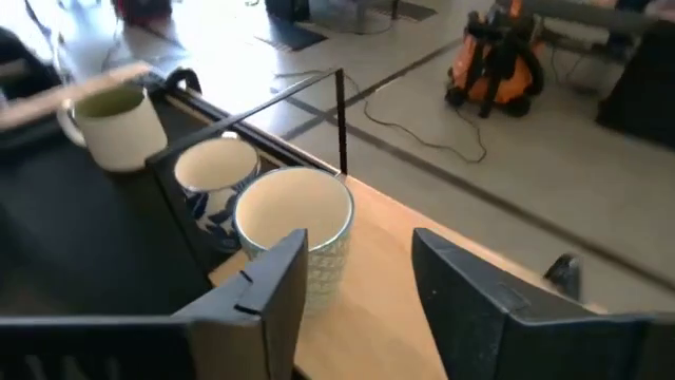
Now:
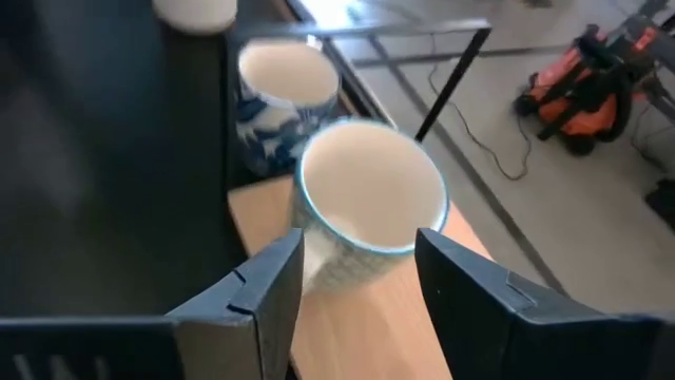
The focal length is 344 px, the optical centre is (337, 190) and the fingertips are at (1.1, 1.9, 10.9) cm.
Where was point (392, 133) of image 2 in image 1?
[298, 170]
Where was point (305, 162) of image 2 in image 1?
[238, 219]
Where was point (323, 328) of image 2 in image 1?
[319, 341]
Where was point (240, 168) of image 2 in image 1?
[212, 252]
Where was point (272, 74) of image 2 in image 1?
[204, 171]
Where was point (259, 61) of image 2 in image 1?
[191, 167]
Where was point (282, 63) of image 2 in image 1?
[209, 160]
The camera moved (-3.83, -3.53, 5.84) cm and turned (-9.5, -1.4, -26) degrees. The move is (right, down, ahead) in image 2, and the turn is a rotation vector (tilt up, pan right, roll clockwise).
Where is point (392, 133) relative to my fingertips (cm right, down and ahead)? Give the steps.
In image 1: (298, 170)
Lens distortion: small
With the camera's turn undone = (298, 170) rotated by (9.5, 1.4, 26) degrees = (331, 100)
Disparity in x = 331 - 392 = -61 px
Pixels from centre = 331 - 337 = -6 px
Depth = (focal length × move right - pixels from centre × move ahead) / disparity = (344 × (-3.83) - (-6) × 5.84) / (-61) = (-1317.52 - (-35.04)) / (-61) = -1282.48 / (-61) = 21.0 cm
Right of the camera = (x - centre x) × depth / focal length = (392 - 337) × 21.0 / 344 = 3.4 cm
Down from the camera = (y - centre y) × depth / focal length = (133 - 190) × 21.0 / 344 = -3.5 cm
Offset = (right, down, depth) - fingertips = (3.4, -3.5, 21.0) - (1.1, 1.9, 10.9) = (2.3, -5.4, 10.1) cm
Between the fingers? no
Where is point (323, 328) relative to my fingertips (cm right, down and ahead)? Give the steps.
In image 1: (319, 341)
Lens distortion: small
With the camera's turn undone = (319, 341) rotated by (9.5, 1.4, 26) degrees = (279, 259)
Disparity in y = 259 - 328 = -69 px
Pixels from centre = 259 - 190 = 69 px
Depth = (focal length × move down - pixels from centre × move ahead) / disparity = (344 × (-3.53) - 69 × 5.84) / (-69) = (-1214.32 - 402.96) / (-69) = -1617.28 / (-69) = 23.4 cm
Right of the camera = (x - centre x) × depth / focal length = (323 - 337) × 23.4 / 344 = -1.0 cm
Down from the camera = (y - centre y) × depth / focal length = (328 - 190) × 23.4 / 344 = 9.4 cm
Offset = (right, down, depth) - fingertips = (-1.0, 9.4, 23.4) - (1.1, 1.9, 10.9) = (-2.1, 7.5, 12.5) cm
Between the fingers? no
